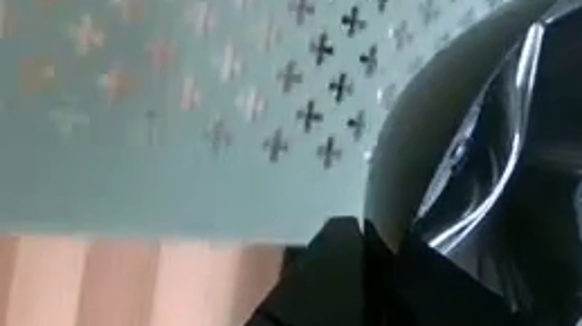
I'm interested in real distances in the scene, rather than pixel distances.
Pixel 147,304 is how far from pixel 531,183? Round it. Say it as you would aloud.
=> Twenty-two centimetres
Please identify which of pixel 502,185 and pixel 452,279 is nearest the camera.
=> Pixel 452,279
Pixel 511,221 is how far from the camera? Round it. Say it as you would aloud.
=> Thirteen centimetres
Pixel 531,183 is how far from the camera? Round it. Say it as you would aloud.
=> Thirteen centimetres
